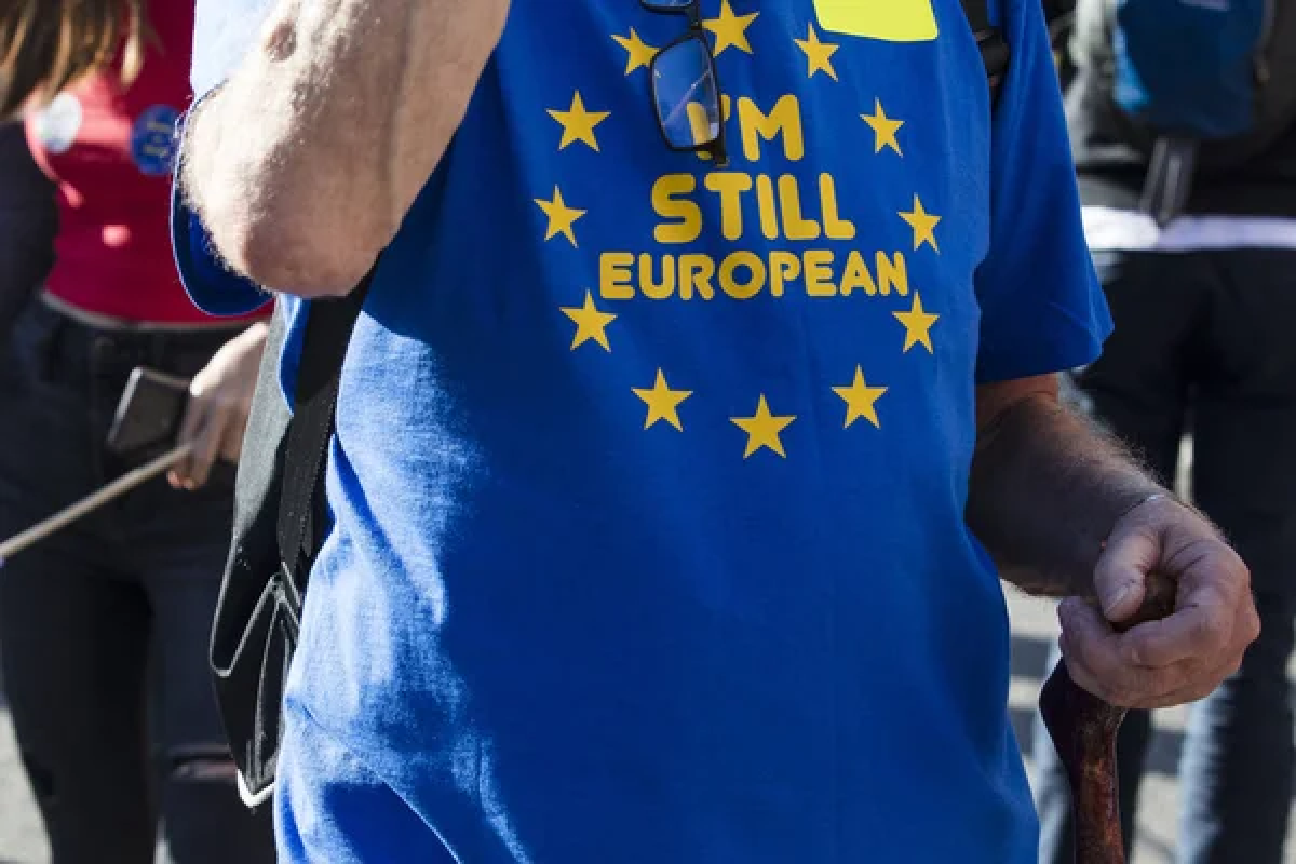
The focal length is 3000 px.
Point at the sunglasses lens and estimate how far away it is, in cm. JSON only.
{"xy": [687, 93], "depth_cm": 158.9}
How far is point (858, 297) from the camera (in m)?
1.635
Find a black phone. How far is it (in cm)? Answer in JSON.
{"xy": [147, 413], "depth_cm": 248.5}
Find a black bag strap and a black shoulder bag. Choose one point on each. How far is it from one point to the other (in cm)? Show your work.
Black bag strap: pixel (314, 430), depth ≈ 165.7 cm
Black shoulder bag: pixel (275, 536), depth ≈ 176.4 cm
Difference in the image plane ≈ 7.1 cm
Depth difference = 176.4 - 165.7 = 10.7 cm
Total distance = sqrt(difference in the image plane^2 + depth difference^2) = sqrt(7.1^2 + 10.7^2) = 12.8 cm
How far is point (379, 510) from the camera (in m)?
1.613
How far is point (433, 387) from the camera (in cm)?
158.3
